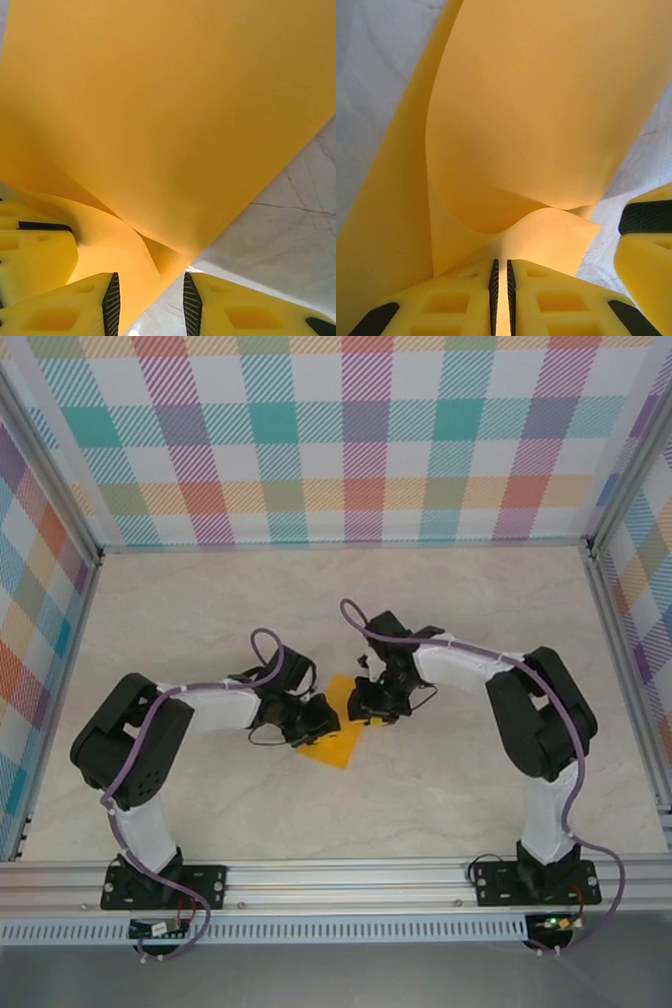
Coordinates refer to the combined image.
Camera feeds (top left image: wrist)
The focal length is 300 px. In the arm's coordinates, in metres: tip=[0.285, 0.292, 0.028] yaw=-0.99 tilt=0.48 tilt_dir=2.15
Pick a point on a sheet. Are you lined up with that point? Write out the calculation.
Sheet: at (173, 107)
Going straight down, the gripper lands at: (173, 254)
Offset right in the picture: about 0.000 m
Offset up in the picture: about 0.053 m
Picture right, in the arm's axes = (cos(yaw), sin(yaw)) = (cos(-0.99), sin(-0.99)) = (0.549, -0.836)
Picture up, in the arm's axes = (-sin(yaw), cos(yaw)) = (0.836, 0.549)
Move = offset right * picture right + offset up * picture up = 0.000 * (0.549, -0.836) + 0.053 * (0.836, 0.549) = (0.044, 0.029) m
New position = tip + move = (0.285, 0.292) + (0.044, 0.029) = (0.329, 0.321) m
Distance to move = sqrt(0.044^2 + 0.029^2) = 0.053 m
Lined up (within 0.02 m)? 0.053 >= 0.02, so no
